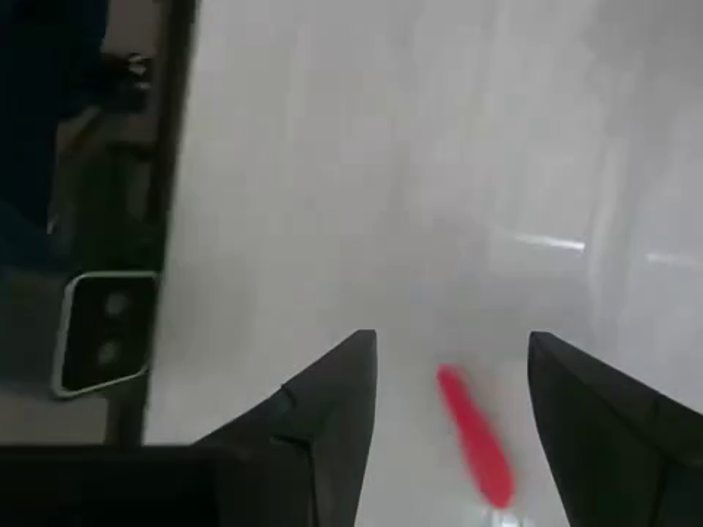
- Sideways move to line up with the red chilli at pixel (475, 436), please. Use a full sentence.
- Measured left/right from the fingertips, the red chilli at pixel (475, 436) sits 0.5 inches right.
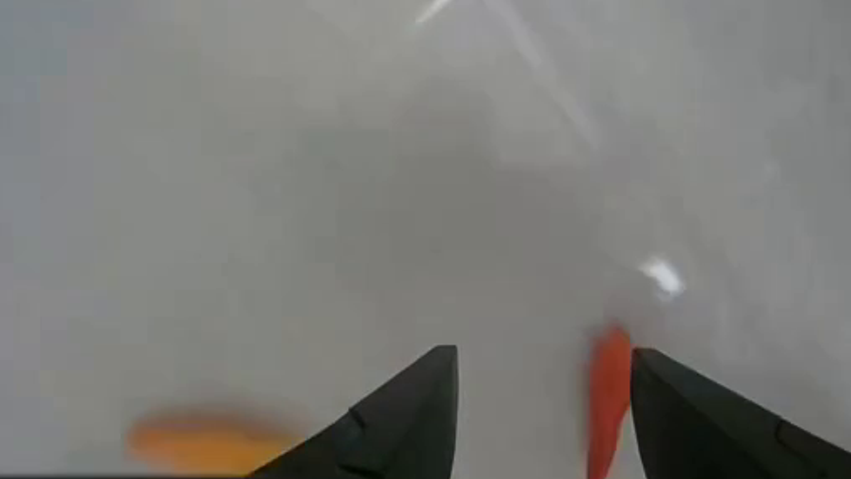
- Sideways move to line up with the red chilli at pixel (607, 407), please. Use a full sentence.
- Measured left/right from the fingertips, the red chilli at pixel (607, 407) sits 1.2 inches right.
